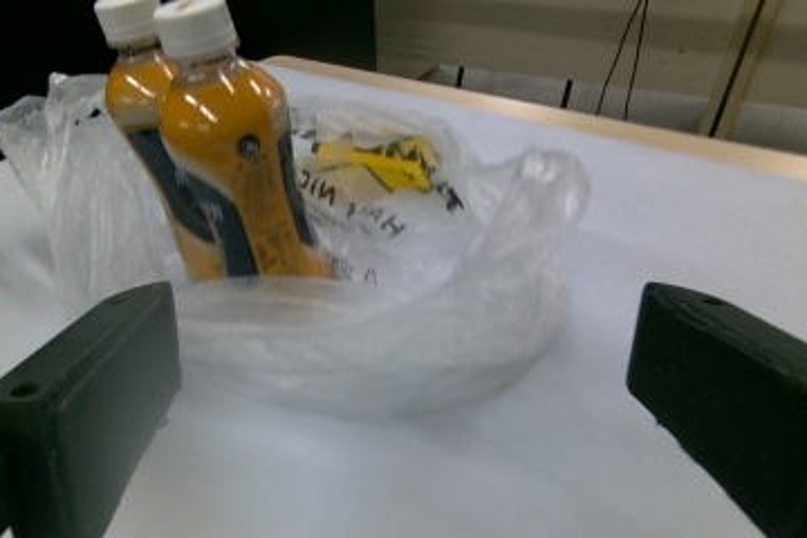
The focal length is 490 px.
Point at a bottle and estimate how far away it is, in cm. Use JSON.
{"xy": [225, 113], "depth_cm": 20.0}
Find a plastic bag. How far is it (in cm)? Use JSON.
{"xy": [400, 341], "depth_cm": 24.1}
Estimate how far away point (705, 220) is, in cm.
29.9
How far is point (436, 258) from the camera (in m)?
0.291
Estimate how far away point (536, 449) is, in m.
0.205
